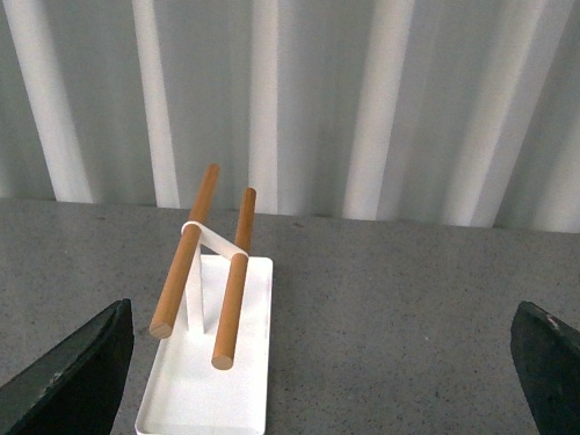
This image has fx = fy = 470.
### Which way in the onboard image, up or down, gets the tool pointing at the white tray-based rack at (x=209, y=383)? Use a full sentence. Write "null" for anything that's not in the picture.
For the jaws to point directly at the white tray-based rack at (x=209, y=383), the camera frame direction is down.

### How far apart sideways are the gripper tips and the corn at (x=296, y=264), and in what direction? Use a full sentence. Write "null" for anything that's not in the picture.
null

